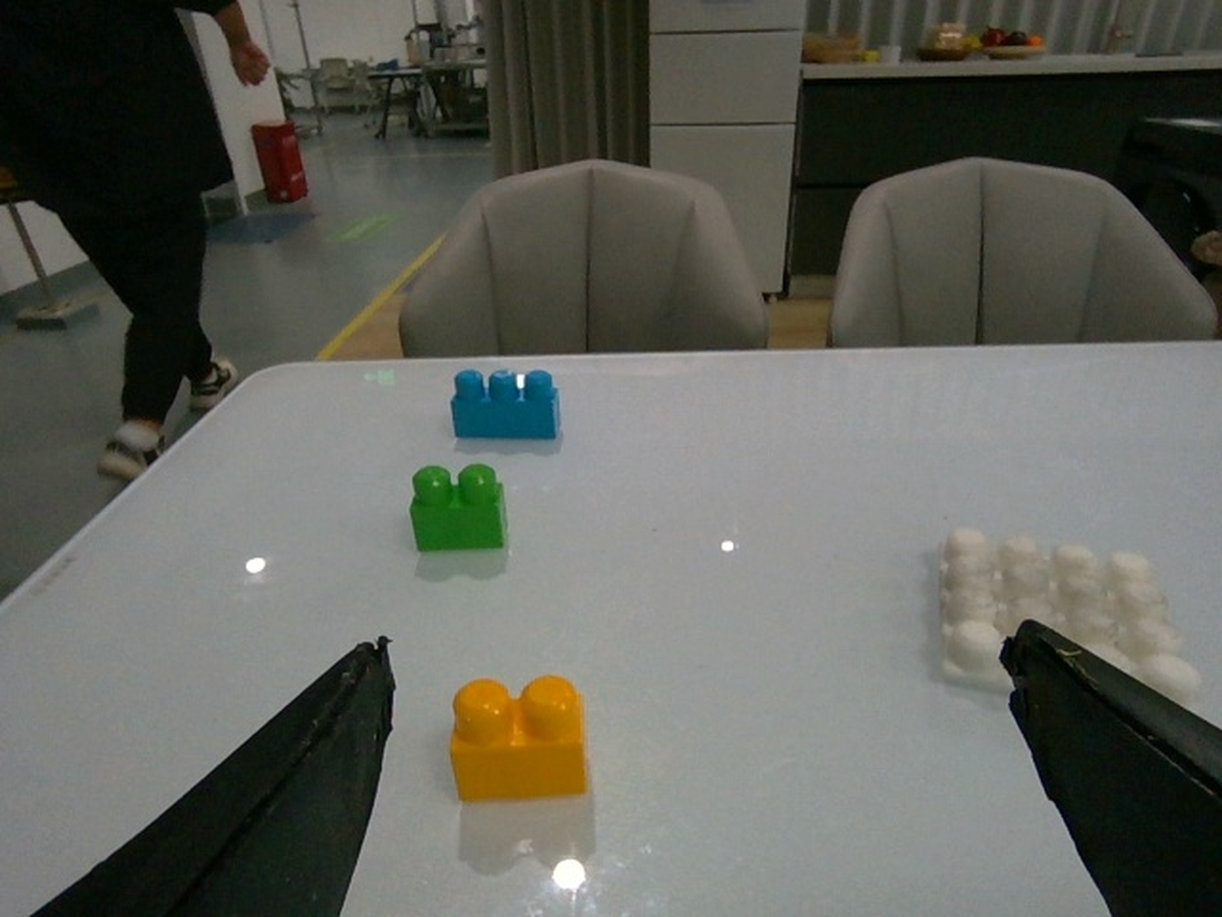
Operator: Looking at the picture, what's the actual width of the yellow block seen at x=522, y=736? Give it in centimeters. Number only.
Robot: 6.3
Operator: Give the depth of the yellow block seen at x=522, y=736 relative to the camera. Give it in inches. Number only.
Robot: 14.1
